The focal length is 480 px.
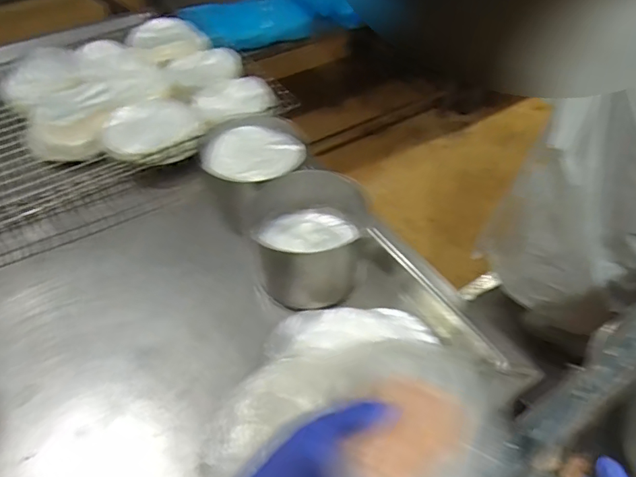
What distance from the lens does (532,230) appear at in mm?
925

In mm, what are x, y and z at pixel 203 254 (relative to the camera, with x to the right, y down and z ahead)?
(-158, 22, 657)

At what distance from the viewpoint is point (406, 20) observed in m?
2.42

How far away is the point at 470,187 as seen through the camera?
1.93 metres

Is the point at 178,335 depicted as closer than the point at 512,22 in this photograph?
Yes

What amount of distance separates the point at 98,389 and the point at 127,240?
233 millimetres

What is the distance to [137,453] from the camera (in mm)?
474

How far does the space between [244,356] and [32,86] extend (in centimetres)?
69.4

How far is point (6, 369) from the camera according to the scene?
541 millimetres

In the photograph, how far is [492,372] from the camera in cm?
52.6

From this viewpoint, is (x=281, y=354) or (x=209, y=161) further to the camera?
(x=209, y=161)

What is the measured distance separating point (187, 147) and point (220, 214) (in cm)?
13.9

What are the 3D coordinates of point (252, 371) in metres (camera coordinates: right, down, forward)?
(-0.073, 0.148, 0.529)

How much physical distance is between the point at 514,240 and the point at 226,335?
659 millimetres

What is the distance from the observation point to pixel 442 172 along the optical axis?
2009 mm

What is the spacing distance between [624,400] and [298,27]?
57.31 inches

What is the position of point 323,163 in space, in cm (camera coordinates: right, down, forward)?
(2.4, -32.5, 205.9)

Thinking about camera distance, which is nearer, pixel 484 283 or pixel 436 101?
pixel 484 283

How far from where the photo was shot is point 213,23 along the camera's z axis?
1359mm

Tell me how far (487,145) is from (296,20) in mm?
969

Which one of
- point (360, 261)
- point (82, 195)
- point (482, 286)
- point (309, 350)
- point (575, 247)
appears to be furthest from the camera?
point (482, 286)

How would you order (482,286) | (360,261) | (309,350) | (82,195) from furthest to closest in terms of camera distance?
(482,286) > (82,195) > (360,261) > (309,350)

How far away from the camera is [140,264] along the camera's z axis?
0.66m
